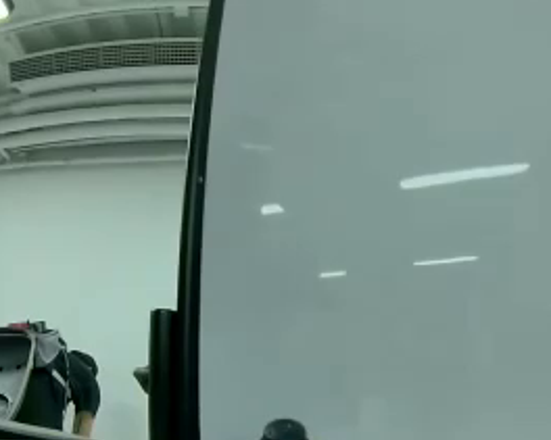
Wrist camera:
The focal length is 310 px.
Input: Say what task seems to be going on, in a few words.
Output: Unclear; possibly working at a whiteboard
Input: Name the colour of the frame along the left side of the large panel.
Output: Black
Input: Let me know whether the spot at pixel (364, 234) is farther from the camera than 60 cm. Write 1 for yes and 0 for no.
Output: 0
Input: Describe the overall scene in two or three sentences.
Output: A large, smooth, shiny panel with a dark edge fills most of the view and reflects several bright lights. To the left is a pale wall below a ceiling with ducts and a vent grille, and part of a person in dark clothing shows at the lower left. A small dark rounded object pokes up at the bottom edge.
Input: how far the spot at pixel (506, 207) from the spot at pixel (268, 234)
[centimeters]
Output: 20.6
Input: How far is the spot at pixel (207, 186) away from the glossy whiteboard @ (512, 224)? [centimeters]
Output: 26.6
Input: What depth would a depth sensor at the camera report for the glossy whiteboard @ (512, 224)? [centimeters]
Output: 23.2
